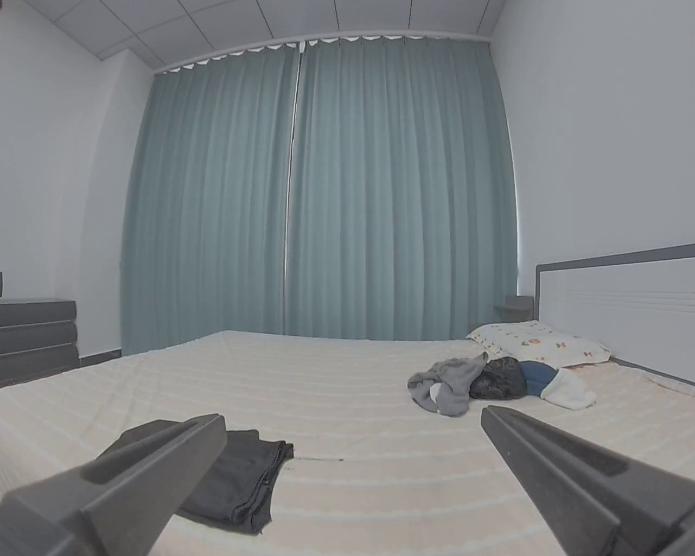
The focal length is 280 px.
### How far is the surface at (294,141) to the surface at (139,426) in feet? Number only.
6.8

### From the camera's point of view, is the surface at (119,286) more than 10 feet away? Return a boolean.
False

### Distance from camera: which is greater, the surface at (444,171) or the surface at (139,426)?
surface at (444,171)

### How far is the surface at (294,141) from me, looking through this camera in feet? Number only.
6.6

### Check whether the surface at (375,18) lies at a greater depth than the surface at (317,346). Return a boolean.
True

### Has the surface at (231,165) got more than 20 feet of space between it and the camera? Return a boolean.
False

